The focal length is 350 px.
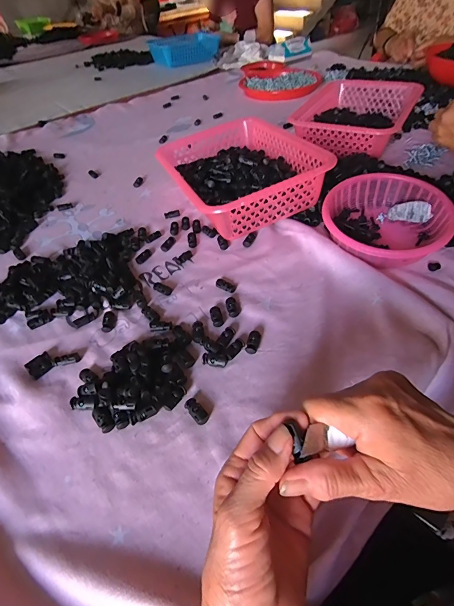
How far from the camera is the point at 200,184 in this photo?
0.553m

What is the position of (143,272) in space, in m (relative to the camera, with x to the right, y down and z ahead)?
(-0.123, -0.045, 0.507)

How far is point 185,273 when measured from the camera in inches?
19.56

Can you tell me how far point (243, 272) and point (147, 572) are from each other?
34.2 centimetres

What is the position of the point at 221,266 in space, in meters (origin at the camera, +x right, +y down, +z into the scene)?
(-0.009, -0.053, 0.500)

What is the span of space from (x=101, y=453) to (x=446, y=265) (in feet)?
1.556

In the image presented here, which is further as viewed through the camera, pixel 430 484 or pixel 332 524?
pixel 332 524

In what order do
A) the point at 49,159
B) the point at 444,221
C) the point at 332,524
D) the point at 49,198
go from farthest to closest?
the point at 49,159
the point at 49,198
the point at 444,221
the point at 332,524

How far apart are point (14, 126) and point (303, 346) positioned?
3.409 ft

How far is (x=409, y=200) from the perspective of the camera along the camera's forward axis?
520mm

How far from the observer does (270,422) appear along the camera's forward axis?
252mm

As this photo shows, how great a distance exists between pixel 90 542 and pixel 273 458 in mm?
177

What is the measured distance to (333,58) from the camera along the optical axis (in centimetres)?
123.3

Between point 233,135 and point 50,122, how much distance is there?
0.603 meters

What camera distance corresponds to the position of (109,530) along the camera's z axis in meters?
0.284

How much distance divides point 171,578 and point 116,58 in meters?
1.653

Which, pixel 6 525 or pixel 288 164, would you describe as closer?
pixel 6 525

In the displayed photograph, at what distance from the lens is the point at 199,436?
0.333m

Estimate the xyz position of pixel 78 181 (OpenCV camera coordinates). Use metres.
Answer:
(-0.307, -0.251, 0.713)

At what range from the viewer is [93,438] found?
0.338 meters

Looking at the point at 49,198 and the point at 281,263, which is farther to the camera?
the point at 49,198

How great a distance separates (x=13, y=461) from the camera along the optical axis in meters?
0.326

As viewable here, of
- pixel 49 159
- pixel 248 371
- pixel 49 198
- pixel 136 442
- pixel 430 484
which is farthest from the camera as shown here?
pixel 49 159
